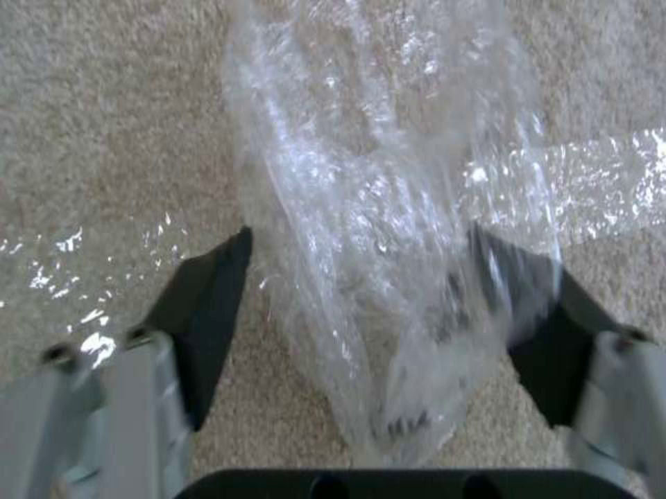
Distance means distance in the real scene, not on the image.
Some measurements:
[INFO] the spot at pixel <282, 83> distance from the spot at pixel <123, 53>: 0.068 metres
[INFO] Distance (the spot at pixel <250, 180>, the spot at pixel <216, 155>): 0.017 metres
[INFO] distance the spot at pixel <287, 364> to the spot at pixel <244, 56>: 0.104 metres
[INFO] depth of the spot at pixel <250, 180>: 0.142 metres
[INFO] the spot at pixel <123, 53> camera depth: 0.144 metres
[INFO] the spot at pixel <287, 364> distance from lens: 0.138 metres
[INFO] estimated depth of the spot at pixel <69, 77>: 0.138 metres
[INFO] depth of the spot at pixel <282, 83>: 0.154 metres
